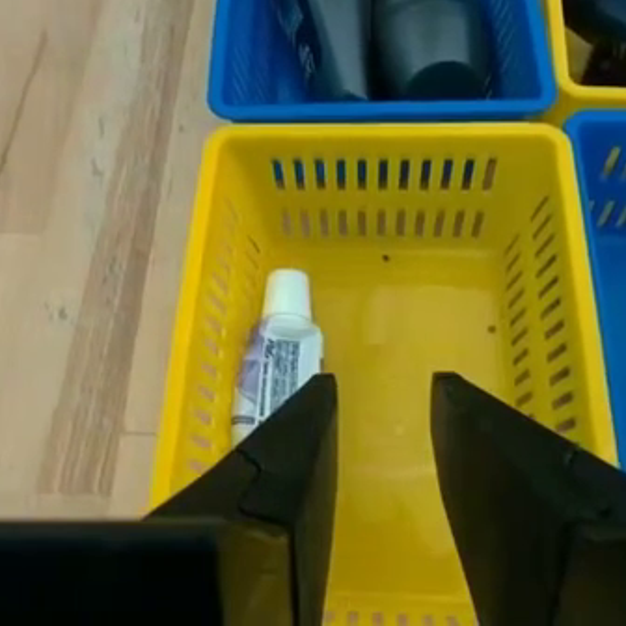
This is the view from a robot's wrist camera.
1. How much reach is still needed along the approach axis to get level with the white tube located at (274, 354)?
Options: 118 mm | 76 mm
76 mm
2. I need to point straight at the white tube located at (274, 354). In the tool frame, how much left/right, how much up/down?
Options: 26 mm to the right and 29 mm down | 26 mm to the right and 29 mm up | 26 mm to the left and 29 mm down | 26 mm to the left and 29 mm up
26 mm to the left and 29 mm down
